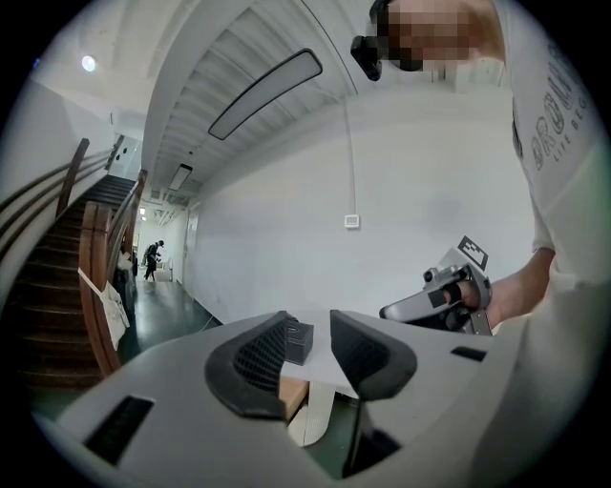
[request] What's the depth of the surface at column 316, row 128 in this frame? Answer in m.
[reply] 1.156 m.
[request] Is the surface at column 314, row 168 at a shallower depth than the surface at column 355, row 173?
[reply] No.
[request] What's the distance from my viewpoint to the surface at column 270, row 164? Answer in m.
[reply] 1.429 m.
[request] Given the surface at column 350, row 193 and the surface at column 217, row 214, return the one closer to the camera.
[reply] The surface at column 350, row 193.
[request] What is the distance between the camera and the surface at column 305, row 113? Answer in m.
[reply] 1.244 m.
